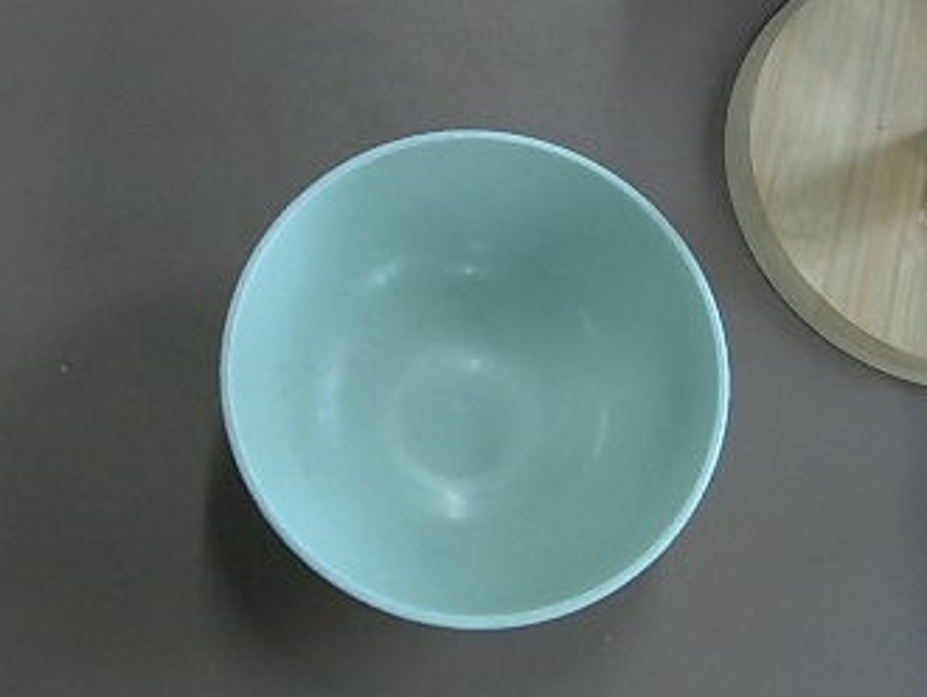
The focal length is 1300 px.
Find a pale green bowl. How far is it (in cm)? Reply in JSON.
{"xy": [476, 355], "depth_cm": 38.9}
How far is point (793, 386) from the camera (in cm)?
40.8
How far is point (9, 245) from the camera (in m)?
0.399
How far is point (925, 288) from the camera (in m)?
0.408
